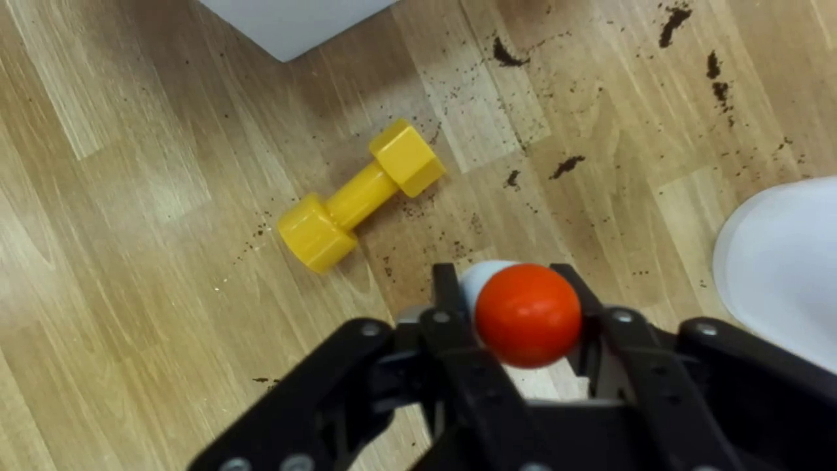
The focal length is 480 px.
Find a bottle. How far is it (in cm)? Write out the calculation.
Pixel: (528, 316)
Edge pixels: (511, 261), (541, 367)
Size in the image = √((541 - 511)² + (367 - 261)²) = 110 px
Actual size ≈ 3.2 cm
Depth = focal length × actual size / size in the image = 480 × 3.2 / 110 = 14.0 cm
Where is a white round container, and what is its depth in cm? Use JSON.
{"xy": [784, 262], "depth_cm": 15.5}
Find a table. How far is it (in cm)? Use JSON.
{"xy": [163, 328], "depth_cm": 22.8}
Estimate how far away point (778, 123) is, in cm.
19.3
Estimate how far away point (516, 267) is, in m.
0.145
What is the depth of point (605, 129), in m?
0.200
